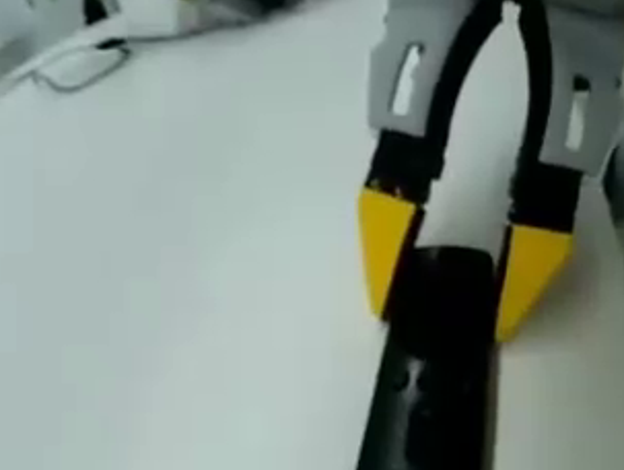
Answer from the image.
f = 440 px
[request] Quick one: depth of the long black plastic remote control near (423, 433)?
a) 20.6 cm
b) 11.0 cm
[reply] b
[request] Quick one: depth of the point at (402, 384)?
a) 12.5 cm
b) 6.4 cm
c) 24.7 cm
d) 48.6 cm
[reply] a
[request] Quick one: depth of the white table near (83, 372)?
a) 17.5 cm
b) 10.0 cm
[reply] a
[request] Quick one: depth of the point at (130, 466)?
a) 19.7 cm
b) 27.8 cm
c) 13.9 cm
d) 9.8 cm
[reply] c
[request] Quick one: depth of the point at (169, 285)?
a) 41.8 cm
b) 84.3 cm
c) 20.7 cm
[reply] c
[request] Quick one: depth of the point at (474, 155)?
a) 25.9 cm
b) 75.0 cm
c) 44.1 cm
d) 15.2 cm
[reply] a
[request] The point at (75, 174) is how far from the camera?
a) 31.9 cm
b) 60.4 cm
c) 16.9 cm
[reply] a
